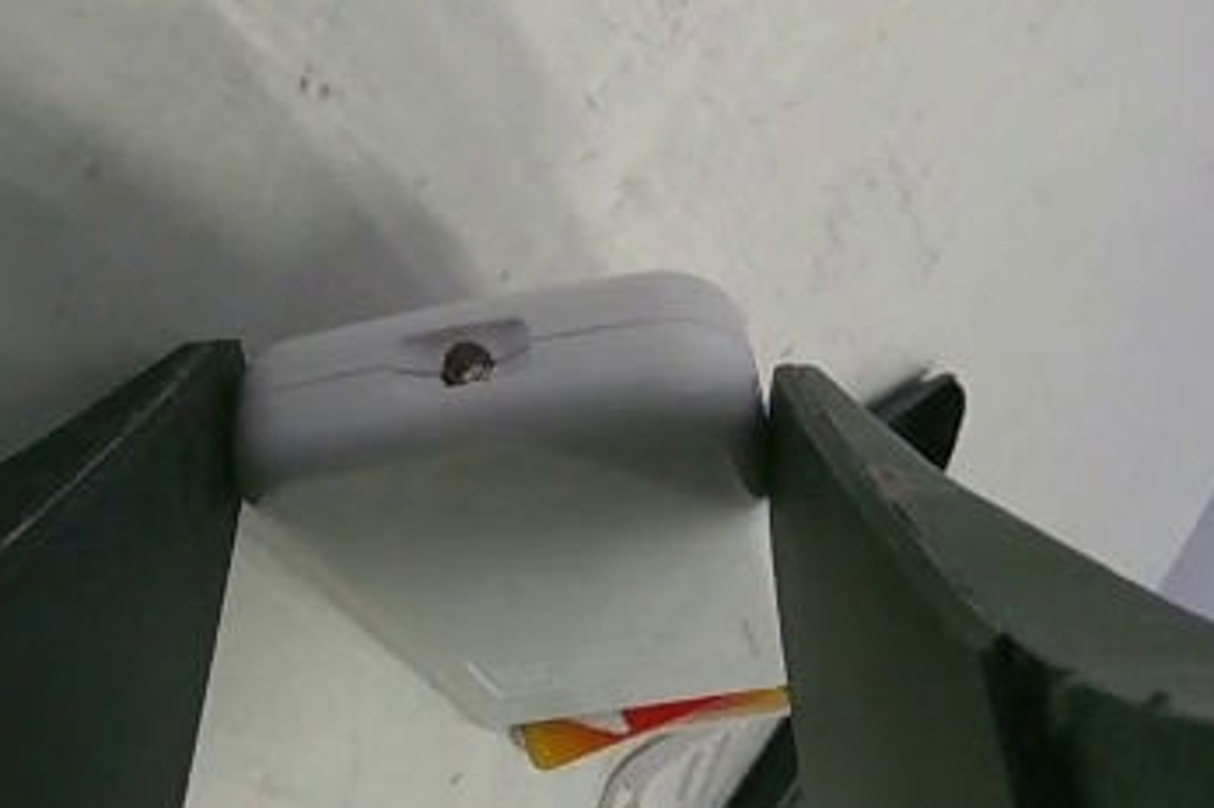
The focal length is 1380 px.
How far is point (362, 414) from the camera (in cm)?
13.3
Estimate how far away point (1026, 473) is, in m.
0.447
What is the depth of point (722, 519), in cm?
14.7
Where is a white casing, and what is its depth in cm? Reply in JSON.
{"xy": [547, 529], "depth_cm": 14.6}
